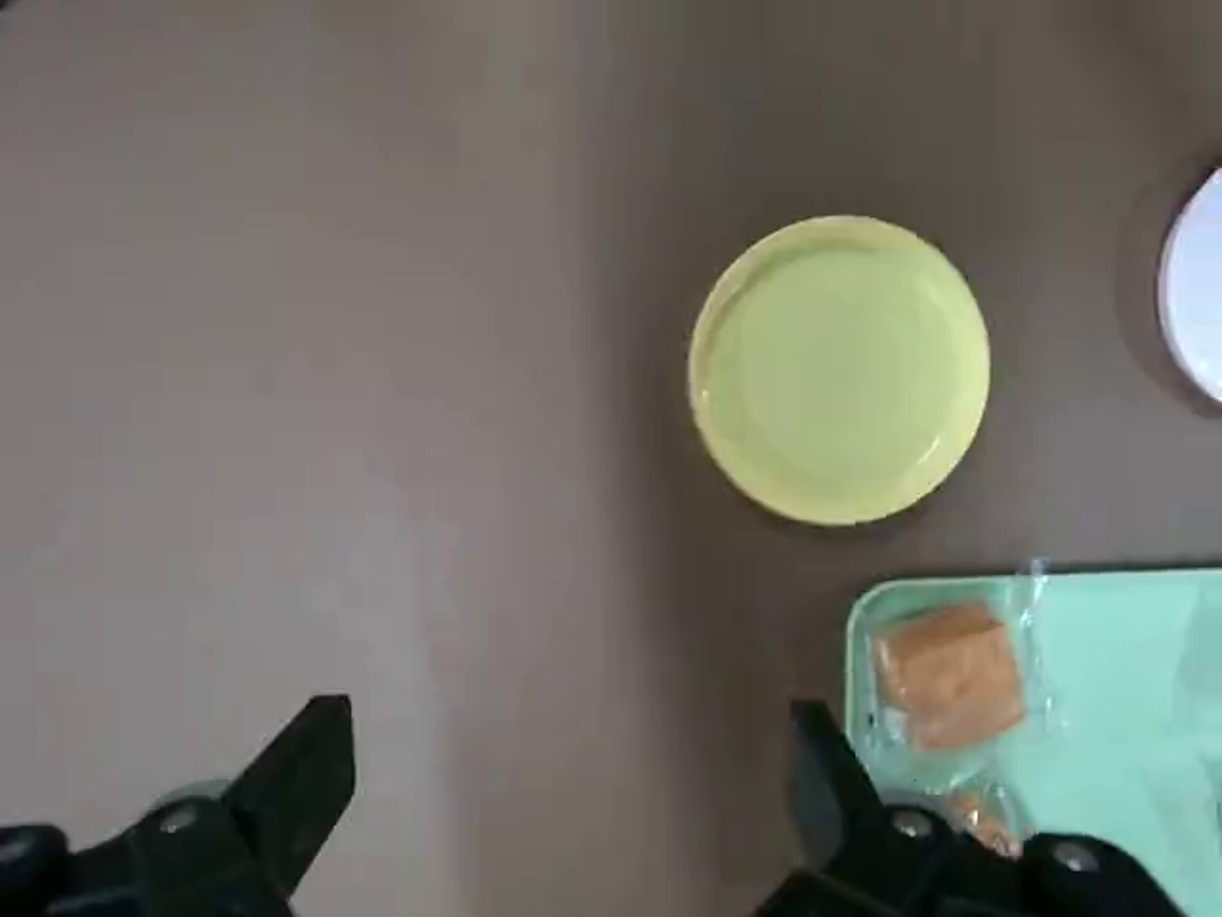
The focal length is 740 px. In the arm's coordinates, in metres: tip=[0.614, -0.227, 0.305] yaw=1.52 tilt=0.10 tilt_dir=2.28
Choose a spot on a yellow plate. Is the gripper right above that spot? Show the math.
Yellow plate: pixel (837, 358)
Where the gripper would land: (573, 521)
Gap right in the image ~ 0.165 m
Gap up in the image ~ 0.102 m
Image right, in the arm's axes = (cos(yaw), sin(yaw)) = (cos(1.52), sin(1.52)) = (0.051, 0.999)
Image up, in the arm's axes = (-sin(yaw), cos(yaw)) = (-0.999, 0.051)
Move = gap right * image right + gap up * image up = 0.165 * (0.051, 0.999) + 0.102 * (-0.999, 0.051) = (-0.093, 0.170) m
Goal = tip + move = (0.614, -0.227) + (-0.093, 0.170) = (0.521, -0.057) m
Distance to move = sqrt((-0.093)**2 + 0.170**2) = 0.194 m
Lined up (within 0.02 m)? 0.194 >= 0.02, so no
